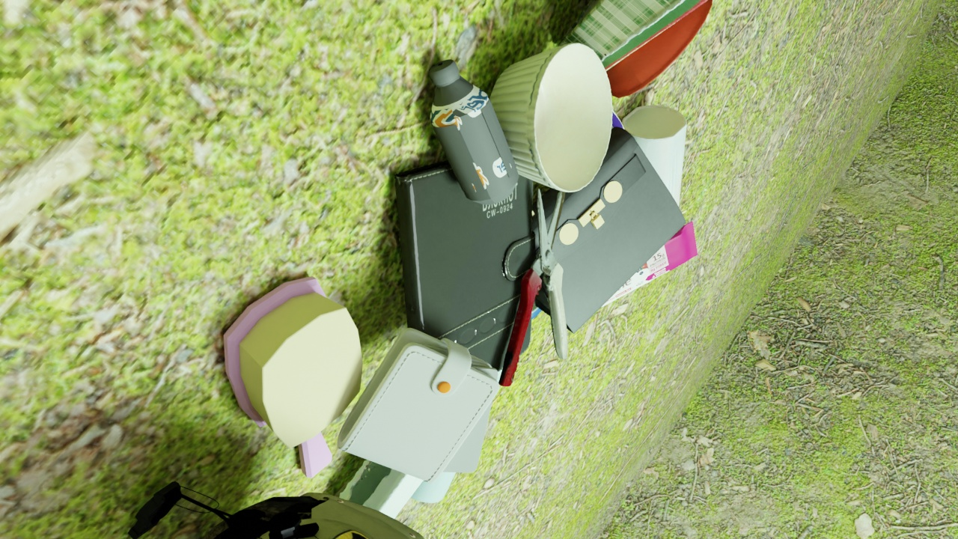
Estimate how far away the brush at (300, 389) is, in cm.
53.8
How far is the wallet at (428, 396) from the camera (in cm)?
55.2
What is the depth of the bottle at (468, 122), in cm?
51.0
